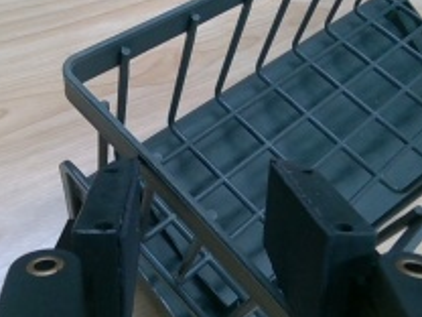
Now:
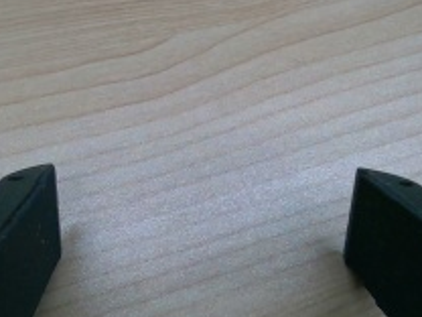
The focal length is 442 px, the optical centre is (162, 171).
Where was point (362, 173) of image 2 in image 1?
on the gripper
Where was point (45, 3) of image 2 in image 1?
out of view
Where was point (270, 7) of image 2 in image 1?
out of view
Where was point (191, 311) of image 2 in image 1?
out of view
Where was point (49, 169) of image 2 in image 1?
on the gripper
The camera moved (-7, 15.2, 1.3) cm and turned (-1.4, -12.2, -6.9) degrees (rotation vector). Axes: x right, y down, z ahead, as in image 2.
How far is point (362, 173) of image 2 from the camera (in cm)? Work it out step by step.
Match in image 1: it moves with the camera, so can't triangulate
Depth ≈ 9.0 cm
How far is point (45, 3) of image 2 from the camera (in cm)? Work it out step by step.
Match in image 1: out of view, so can't triangulate
Depth ≈ 15.2 cm
